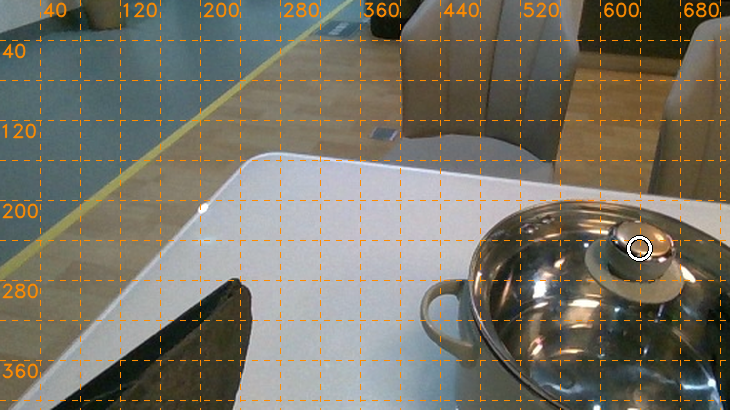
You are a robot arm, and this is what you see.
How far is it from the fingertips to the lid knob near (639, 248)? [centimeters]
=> about 30.9 cm
